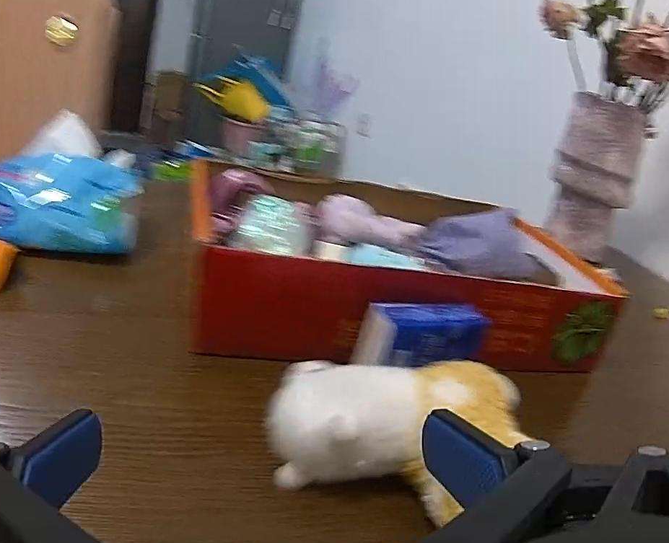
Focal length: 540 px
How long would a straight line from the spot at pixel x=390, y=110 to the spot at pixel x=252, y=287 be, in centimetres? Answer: About 166.4 centimetres.
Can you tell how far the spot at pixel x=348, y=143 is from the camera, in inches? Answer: About 84.2 inches.
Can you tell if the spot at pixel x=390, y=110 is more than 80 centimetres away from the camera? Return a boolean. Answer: True
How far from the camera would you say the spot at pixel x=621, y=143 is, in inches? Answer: About 26.6 inches.
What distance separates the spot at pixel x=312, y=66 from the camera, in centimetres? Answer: About 260.8 centimetres.
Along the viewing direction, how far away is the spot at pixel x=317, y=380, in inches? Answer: About 9.2 inches.
